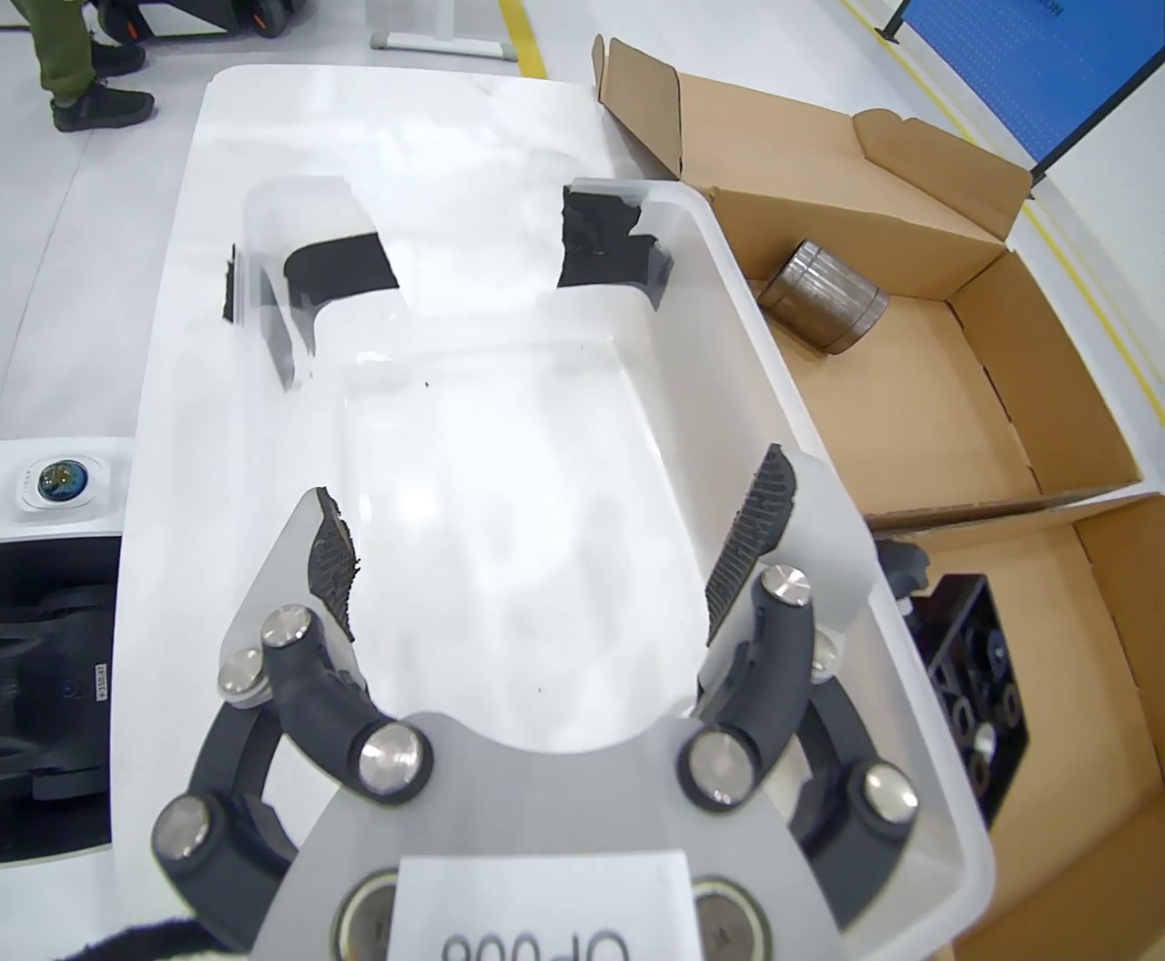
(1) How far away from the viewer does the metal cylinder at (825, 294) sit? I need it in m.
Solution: 0.281m
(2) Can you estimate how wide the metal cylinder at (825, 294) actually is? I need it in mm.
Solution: 71mm
